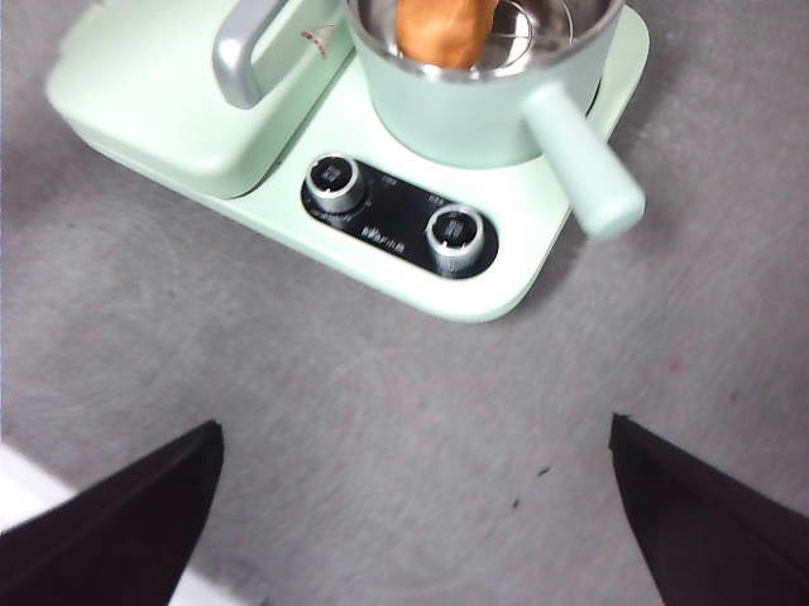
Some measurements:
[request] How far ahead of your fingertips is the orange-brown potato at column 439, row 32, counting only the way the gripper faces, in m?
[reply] 0.236 meters
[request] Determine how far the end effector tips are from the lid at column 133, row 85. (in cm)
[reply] 35.5 centimeters
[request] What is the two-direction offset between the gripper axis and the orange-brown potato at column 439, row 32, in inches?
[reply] right: 0.5 inches / up: 3.8 inches
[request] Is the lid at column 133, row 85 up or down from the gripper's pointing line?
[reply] up
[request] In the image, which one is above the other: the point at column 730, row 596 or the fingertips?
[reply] the fingertips
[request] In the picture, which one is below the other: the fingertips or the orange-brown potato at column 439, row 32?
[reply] the fingertips
